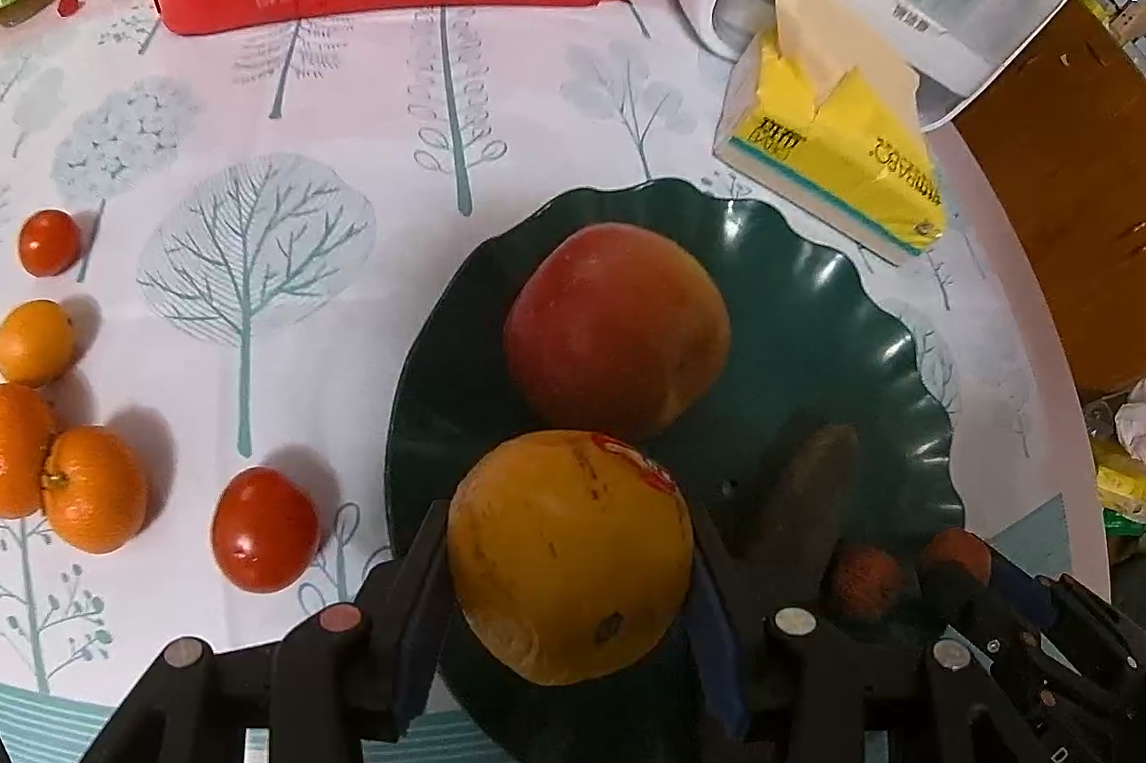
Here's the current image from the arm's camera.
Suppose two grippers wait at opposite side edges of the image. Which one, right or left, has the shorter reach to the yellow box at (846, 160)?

Right.

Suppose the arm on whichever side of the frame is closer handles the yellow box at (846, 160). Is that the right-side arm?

Yes.

